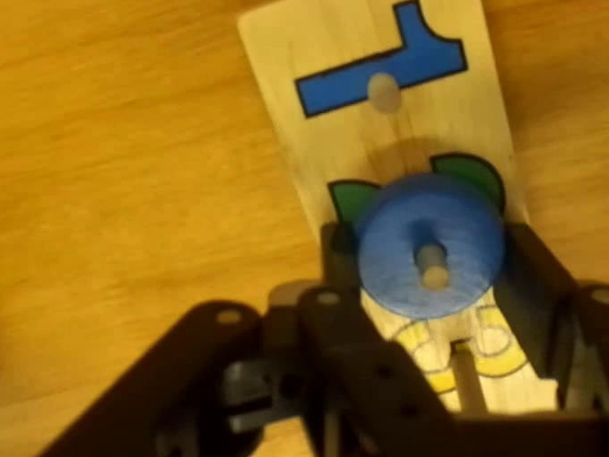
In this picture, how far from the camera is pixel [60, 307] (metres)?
I'd say 0.195 m.
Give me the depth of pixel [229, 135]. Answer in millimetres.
It's roughly 168 mm from the lens.
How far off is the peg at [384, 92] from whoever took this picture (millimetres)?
I'd estimate 153 mm.
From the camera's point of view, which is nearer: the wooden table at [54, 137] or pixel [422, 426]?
Going with pixel [422, 426].
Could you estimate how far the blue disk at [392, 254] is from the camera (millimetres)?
Around 154 mm.
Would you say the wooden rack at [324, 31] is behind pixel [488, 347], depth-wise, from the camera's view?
No
